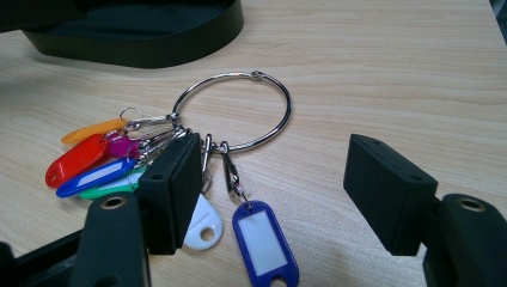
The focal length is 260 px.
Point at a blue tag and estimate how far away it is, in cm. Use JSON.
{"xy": [268, 257], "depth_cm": 11.7}
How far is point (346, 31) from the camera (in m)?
0.248
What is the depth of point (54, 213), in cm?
15.3
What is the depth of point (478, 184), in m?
0.130
